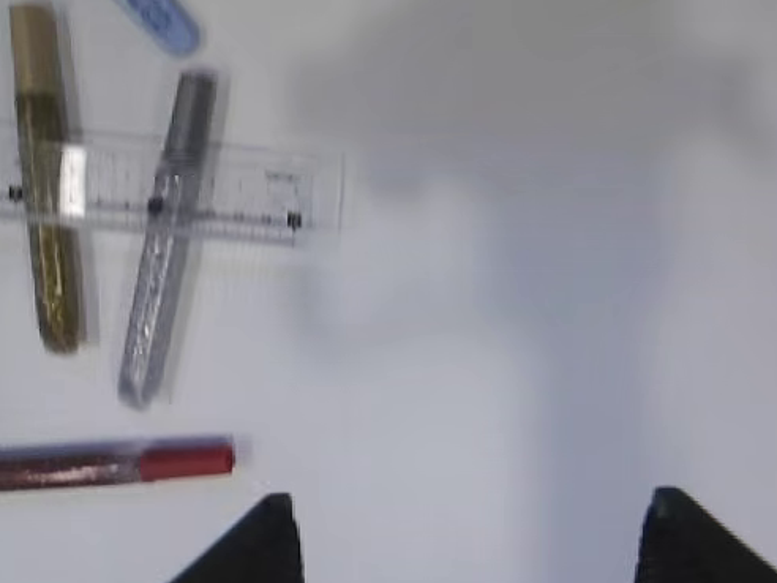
How far is the ruler at pixel (250,199) from the end effector fingertips?
A) 43.4 centimetres
B) 5.0 centimetres
C) 21.1 centimetres
D) 10.2 centimetres
C)
